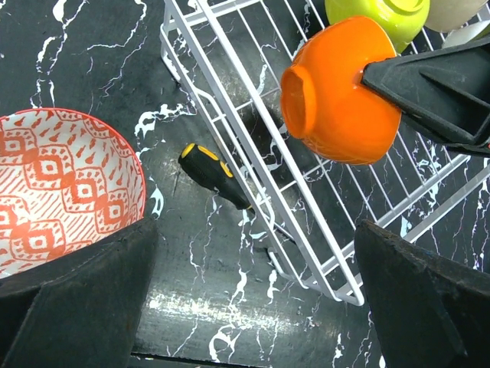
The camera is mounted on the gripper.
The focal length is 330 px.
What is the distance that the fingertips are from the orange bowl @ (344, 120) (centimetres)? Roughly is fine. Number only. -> 11
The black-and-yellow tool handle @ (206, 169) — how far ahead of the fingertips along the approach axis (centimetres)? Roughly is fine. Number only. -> 13
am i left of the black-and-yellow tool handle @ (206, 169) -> No.
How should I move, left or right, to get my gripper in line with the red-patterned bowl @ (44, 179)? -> left
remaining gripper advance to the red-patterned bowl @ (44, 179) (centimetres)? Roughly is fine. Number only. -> 8
